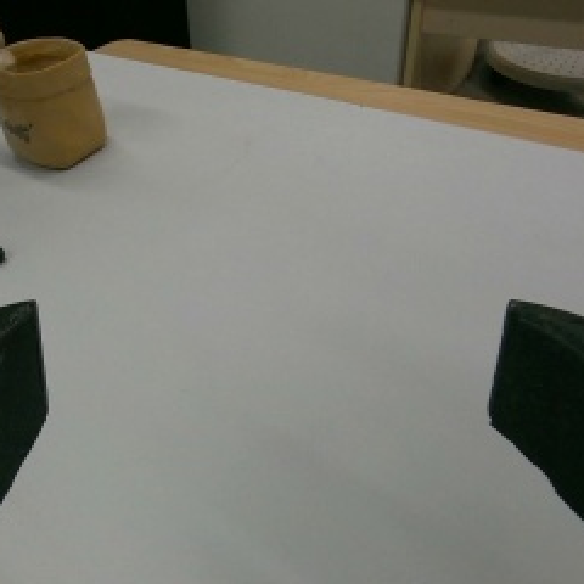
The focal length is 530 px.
Q1. Could you tell me whether the small tan cup near (47, 100) would fit into a gap 39 mm wide?
A1. No

Q2. What is the longest measurement of the small tan cup near (47, 100)? Answer in millimeters. Digits only.
A2. 105

Q3. depth from camera for the small tan cup near (47, 100)
Answer in millimeters. Digits only.
A3. 378

